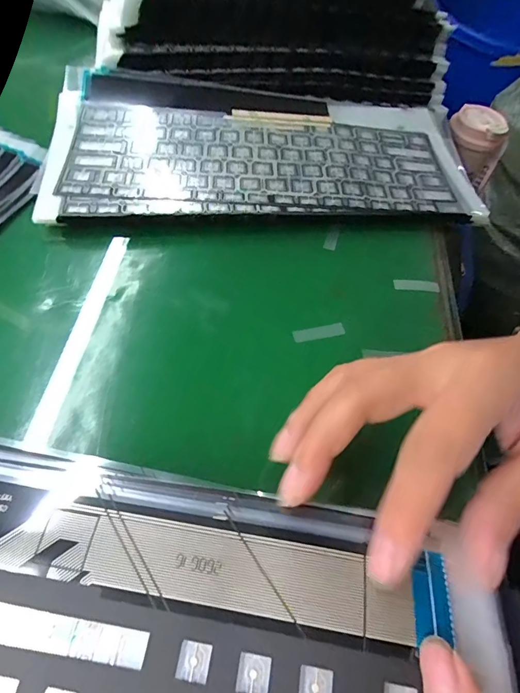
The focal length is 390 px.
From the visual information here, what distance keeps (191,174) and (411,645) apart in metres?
0.290

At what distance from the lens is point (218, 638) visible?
125mm

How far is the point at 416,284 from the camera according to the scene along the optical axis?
0.879 feet

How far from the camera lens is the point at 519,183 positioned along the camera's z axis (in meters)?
0.754

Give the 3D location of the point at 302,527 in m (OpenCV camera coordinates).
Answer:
(0.015, 0.066, 0.142)

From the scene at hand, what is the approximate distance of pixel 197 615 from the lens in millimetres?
128

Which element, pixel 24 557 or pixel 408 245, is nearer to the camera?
pixel 24 557

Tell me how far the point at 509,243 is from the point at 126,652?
94.3 centimetres

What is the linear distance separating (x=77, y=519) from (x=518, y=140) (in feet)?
2.986

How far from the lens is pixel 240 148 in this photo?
30.3 centimetres

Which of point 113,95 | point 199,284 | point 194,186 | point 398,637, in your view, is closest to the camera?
point 398,637

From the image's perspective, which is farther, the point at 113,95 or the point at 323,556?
the point at 113,95

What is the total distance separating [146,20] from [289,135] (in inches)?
6.08

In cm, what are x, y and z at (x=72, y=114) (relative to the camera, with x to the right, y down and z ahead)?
(-14.3, -17.7, 29.9)

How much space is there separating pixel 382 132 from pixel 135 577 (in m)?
0.362

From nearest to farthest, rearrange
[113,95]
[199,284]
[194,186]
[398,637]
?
1. [398,637]
2. [199,284]
3. [194,186]
4. [113,95]

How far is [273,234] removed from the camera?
0.270 meters

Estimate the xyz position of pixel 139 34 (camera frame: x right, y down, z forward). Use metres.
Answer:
(-0.101, -0.261, 0.328)

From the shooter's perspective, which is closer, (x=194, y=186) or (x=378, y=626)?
(x=378, y=626)

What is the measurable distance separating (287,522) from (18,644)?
0.307ft

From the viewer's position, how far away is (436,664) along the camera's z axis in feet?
0.367

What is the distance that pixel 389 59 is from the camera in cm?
36.5

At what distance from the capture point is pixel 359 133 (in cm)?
33.0
